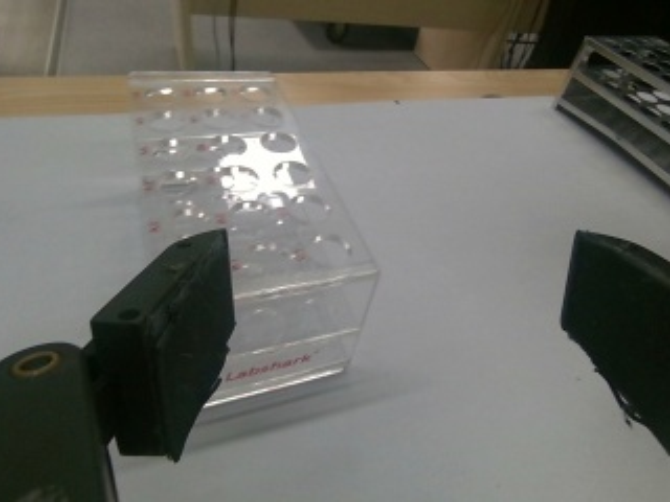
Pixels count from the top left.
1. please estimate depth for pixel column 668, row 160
Estimated at 38.1 centimeters.
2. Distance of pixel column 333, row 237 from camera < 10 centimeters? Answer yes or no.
No
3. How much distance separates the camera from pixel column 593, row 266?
8.8 centimeters or so.
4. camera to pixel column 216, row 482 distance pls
It's 17.6 centimeters away.
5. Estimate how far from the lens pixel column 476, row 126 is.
I'd say 40.9 centimeters.
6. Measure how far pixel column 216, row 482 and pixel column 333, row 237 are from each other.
It's about 10.5 centimeters.
